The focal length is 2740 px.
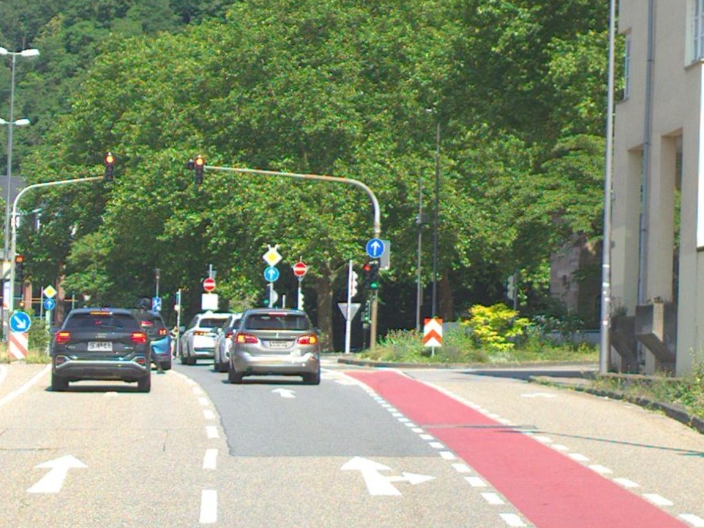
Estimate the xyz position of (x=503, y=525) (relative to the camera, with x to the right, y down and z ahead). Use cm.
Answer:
(104, 178, 1874)

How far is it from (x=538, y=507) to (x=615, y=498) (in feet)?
3.39

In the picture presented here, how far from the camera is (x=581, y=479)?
23.0 metres

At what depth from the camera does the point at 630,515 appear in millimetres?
19365

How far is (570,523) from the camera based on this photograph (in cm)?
1878

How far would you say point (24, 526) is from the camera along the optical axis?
59.5 ft

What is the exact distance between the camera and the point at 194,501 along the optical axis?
67.5ft

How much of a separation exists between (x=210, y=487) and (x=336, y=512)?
2.28 m

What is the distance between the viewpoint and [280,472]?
23866 millimetres

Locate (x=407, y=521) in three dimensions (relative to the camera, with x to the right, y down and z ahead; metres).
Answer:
(0.38, 1.76, 18.82)

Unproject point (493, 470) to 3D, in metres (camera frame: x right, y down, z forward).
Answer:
(1.28, 1.85, 24.65)

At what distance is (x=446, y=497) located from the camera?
21.0 metres

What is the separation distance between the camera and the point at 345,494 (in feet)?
70.4

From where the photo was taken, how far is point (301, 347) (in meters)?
54.4
